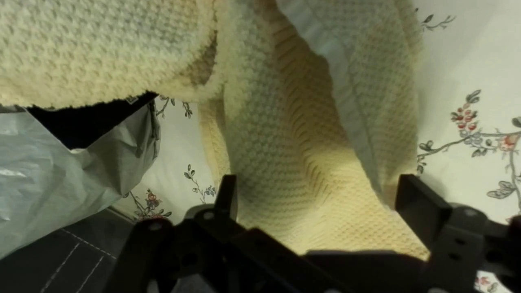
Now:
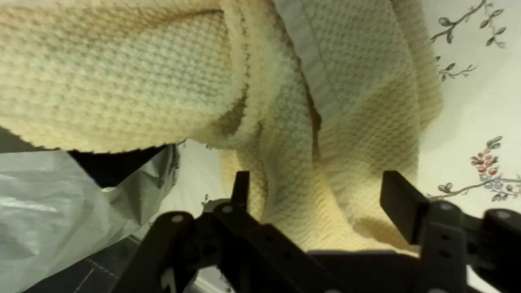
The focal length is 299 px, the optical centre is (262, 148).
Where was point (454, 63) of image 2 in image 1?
[432, 15]
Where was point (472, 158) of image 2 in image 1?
[452, 114]
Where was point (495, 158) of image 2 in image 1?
[475, 112]
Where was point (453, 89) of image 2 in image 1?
[432, 42]
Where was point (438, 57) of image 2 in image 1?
[416, 9]
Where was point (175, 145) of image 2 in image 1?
[152, 113]
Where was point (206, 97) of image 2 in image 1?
[170, 43]
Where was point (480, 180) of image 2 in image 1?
[460, 136]
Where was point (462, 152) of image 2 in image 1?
[442, 108]
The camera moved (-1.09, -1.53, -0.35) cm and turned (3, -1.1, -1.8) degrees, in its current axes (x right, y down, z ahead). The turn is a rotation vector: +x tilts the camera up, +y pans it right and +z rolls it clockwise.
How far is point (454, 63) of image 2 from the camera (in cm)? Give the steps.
Match in image 1: (432, 15)
Lens distortion: small
Without the rotation = (432, 15) rotated by (-3, 1.1, 1.8) degrees = (440, 37)
Parallax in y = 37 − 63 = -26 px
Pixels from centre = 37 − 148 = -111 px
Depth = (focal length × move down − pixels from centre × move ahead) ÷ parallax = (299 × (-1.53) − (-111) × (-0.35)) ÷ (-26) = (-457.47 − 38.85) ÷ (-26) = -496.32 ÷ (-26) = 19.1 cm
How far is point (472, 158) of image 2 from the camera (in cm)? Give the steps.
Match in image 1: (452, 114)
Lens distortion: small
Without the rotation = (452, 114) rotated by (-3, 1.1, 1.8) degrees = (460, 136)
Parallax in y = 136 − 158 = -22 px
Pixels from centre = 136 − 148 = -12 px
Depth = (focal length × move down − pixels from centre × move ahead) ÷ parallax = (299 × (-1.53) − (-12) × (-0.35)) ÷ (-22) = (-457.47 − 4.2) ÷ (-22) = -461.67 ÷ (-22) = 21.0 cm
